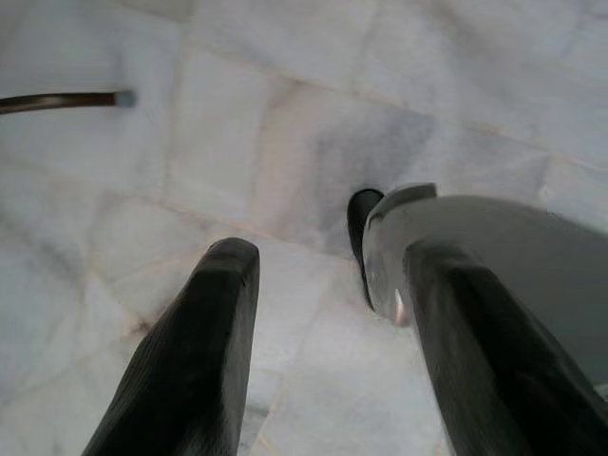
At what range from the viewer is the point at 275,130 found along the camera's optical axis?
604 mm

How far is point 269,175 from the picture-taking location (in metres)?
0.61

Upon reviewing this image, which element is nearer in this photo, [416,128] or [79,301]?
[416,128]

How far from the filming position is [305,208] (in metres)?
0.62

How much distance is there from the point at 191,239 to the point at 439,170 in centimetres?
41.1

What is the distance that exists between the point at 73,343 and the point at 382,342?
0.54 metres

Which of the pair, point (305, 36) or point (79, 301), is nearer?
point (305, 36)

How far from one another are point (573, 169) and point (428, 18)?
31.3 cm

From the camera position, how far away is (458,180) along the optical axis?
59.5 centimetres

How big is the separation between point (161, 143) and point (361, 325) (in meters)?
0.44

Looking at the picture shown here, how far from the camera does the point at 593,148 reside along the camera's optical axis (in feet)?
1.88

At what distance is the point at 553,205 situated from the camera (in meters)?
0.59

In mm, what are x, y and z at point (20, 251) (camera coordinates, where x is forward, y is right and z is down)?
(665, -498, 38)

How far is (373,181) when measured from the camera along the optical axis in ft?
1.98

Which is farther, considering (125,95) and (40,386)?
(40,386)

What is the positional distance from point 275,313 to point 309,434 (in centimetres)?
22.2

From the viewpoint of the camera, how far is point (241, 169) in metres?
0.62

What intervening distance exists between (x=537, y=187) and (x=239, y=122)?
46.9cm

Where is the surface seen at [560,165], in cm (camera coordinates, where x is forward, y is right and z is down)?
(58.1, 38.2, -9.6)

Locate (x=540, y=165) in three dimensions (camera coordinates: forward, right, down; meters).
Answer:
(0.584, 0.352, -0.096)

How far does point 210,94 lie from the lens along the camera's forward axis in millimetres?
604
